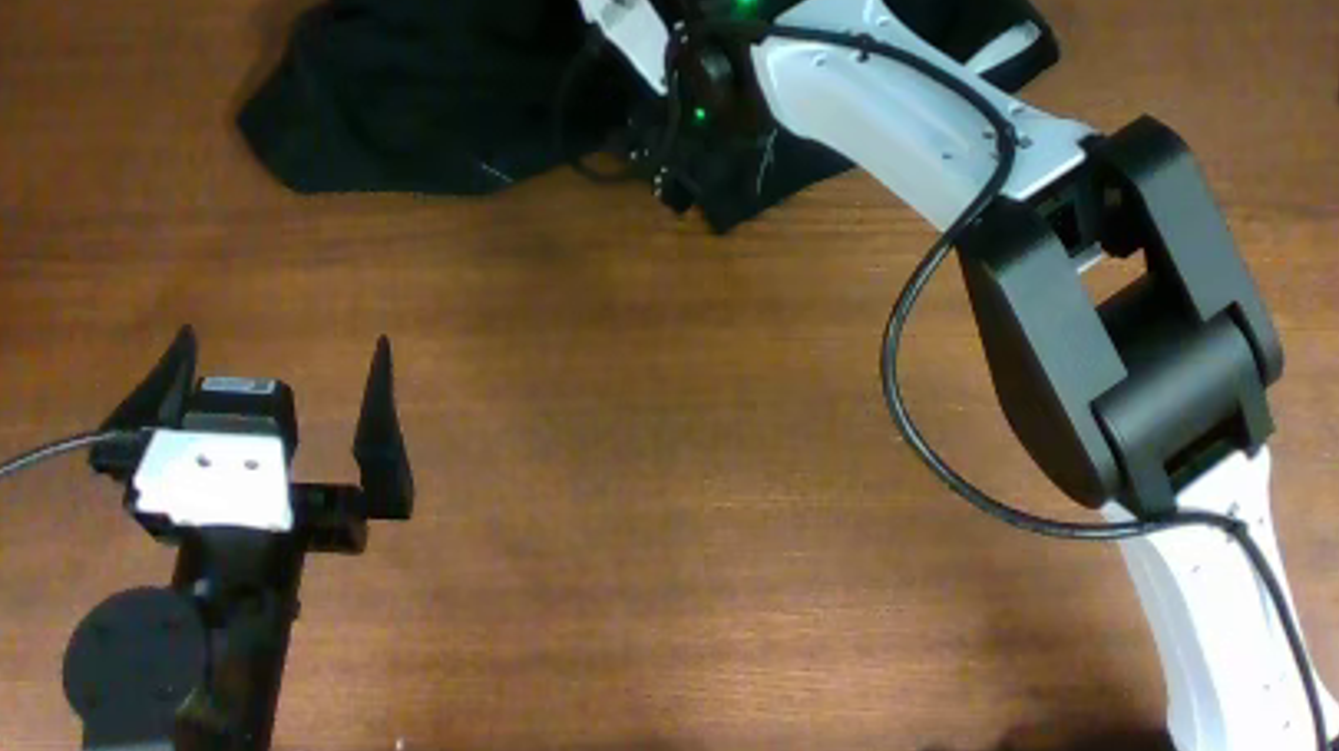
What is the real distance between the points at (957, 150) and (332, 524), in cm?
34.4
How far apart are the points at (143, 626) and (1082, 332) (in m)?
0.381
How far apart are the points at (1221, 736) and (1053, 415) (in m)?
0.205
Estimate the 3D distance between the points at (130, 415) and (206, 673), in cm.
16.6
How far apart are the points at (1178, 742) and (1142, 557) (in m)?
0.137
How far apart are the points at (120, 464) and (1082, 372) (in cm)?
44.5
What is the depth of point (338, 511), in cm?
69.0
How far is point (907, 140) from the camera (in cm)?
61.0
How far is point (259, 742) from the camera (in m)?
0.656
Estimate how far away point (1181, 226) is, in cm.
55.2
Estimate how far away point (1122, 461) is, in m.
0.553
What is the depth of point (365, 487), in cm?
72.2
